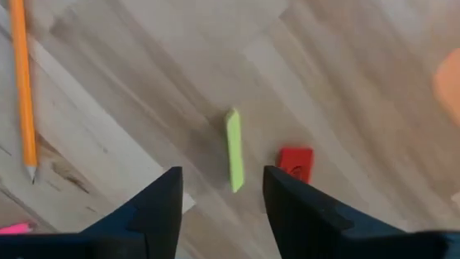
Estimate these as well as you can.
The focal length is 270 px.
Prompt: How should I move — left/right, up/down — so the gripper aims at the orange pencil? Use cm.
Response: Shift 12.0 centimetres to the left and 3.0 centimetres up.

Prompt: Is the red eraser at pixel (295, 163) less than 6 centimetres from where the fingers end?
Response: No.

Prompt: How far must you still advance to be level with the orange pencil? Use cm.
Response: Around 6.9 centimetres to go.

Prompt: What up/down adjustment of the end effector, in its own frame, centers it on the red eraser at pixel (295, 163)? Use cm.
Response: For the arm to point straight at the red eraser at pixel (295, 163), its up/down shift in the gripper frame is 2.3 centimetres down.

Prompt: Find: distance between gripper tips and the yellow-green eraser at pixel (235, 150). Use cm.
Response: Estimated at 6.2 centimetres.

